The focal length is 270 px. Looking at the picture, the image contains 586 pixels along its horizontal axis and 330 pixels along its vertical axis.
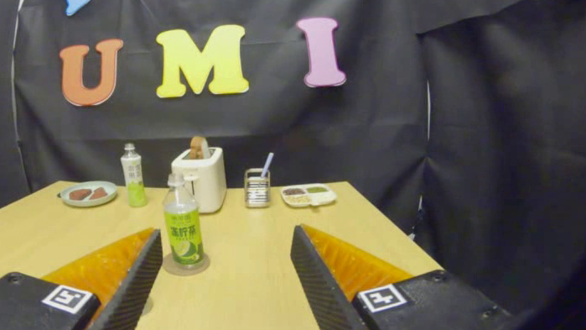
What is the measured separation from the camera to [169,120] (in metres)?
0.87

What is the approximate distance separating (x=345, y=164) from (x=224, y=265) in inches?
26.61

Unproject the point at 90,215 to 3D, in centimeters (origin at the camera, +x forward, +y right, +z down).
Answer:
(57.0, -52.8, 18.5)

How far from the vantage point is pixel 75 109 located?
0.79 meters

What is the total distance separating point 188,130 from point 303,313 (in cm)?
78.3

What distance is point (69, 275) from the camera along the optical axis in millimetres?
77

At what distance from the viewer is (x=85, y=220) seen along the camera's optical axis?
1.760 feet

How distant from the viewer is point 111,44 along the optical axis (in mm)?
767

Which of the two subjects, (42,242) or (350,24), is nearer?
(42,242)

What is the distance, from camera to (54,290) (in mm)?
57

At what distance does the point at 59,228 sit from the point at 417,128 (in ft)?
4.12

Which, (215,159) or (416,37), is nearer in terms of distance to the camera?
(215,159)

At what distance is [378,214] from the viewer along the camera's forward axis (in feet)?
2.25

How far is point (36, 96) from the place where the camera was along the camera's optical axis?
2.352 feet

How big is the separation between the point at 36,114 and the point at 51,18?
0.54 m

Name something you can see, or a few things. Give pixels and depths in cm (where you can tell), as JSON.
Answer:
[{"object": "small wire rack", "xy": [257, 187]}, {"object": "white toaster", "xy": [199, 176], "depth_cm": 65.5}, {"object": "wooden table", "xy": [238, 311], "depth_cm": 34.0}, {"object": "divided tray", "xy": [308, 196], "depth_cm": 79.7}, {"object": "clear bottle", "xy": [183, 230]}, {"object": "round grey coaster", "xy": [187, 270], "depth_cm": 42.9}]

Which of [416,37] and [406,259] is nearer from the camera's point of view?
[406,259]

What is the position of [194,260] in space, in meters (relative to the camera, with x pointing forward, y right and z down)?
(0.440, -0.166, 0.206)
